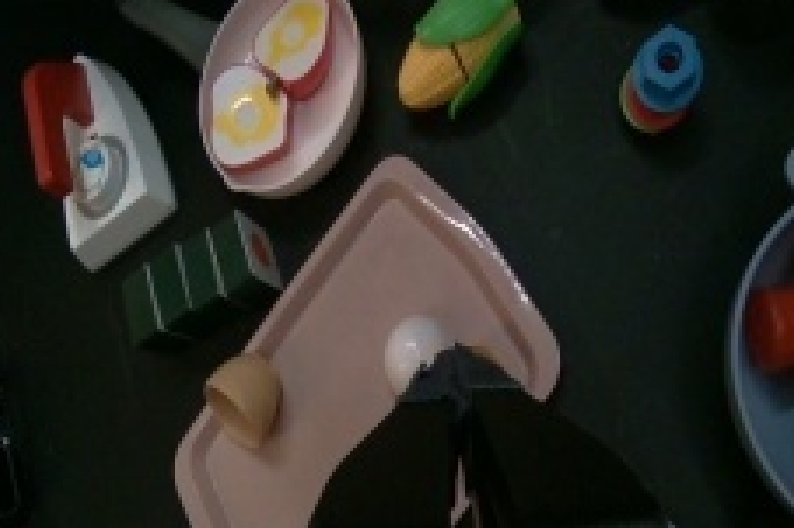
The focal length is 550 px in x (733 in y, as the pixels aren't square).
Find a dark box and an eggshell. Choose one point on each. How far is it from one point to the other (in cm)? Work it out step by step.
Dark box: pixel (197, 270), depth ≈ 34.7 cm
Eggshell: pixel (239, 389), depth ≈ 31.8 cm
Difference across the image ≈ 6.5 cm
Depth difference = 34.7 - 31.8 = 2.9 cm
Distance = √(difference across the image² + depth difference²) = √(6.5² + 2.9²) = 7.1 cm
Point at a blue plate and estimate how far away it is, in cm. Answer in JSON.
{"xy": [760, 424], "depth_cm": 25.1}
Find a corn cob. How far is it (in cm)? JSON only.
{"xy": [466, 47], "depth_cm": 30.9}
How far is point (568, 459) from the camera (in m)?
0.089
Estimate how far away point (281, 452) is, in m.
0.343
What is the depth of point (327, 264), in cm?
34.9
